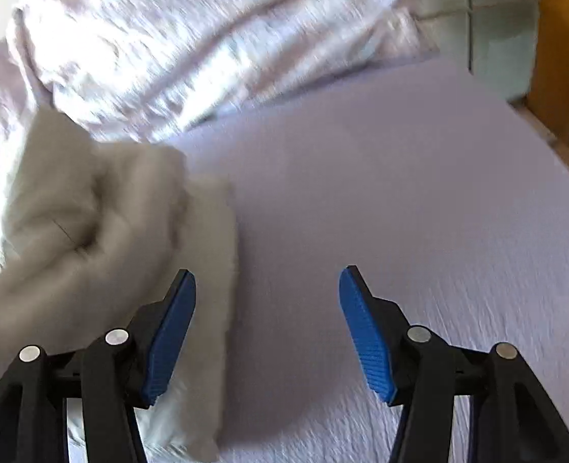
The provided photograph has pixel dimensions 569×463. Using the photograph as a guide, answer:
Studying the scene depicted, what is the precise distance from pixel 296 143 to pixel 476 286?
0.232 m

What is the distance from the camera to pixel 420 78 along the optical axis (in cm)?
33.3

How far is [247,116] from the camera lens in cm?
39.1

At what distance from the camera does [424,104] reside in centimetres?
30.8

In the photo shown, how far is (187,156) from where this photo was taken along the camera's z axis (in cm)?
38.6

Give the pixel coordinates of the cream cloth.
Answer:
(106, 231)

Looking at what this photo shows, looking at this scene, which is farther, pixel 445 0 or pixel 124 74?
pixel 445 0

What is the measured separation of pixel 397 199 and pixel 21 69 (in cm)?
59.1

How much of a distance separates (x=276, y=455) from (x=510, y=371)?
181 mm

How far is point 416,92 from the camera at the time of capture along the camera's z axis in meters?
0.322

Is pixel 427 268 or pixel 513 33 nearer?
pixel 427 268

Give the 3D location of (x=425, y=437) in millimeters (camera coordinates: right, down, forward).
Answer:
(28, 41, 48)

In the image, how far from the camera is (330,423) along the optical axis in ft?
0.608

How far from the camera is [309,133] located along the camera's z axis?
33.6 centimetres

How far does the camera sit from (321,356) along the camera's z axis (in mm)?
213

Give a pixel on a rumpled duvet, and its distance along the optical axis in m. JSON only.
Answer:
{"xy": [208, 17], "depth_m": 0.310}

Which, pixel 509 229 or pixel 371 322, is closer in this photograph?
pixel 371 322

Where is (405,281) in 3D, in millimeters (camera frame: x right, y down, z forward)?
(90, 39, 223)

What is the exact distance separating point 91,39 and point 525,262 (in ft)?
1.815
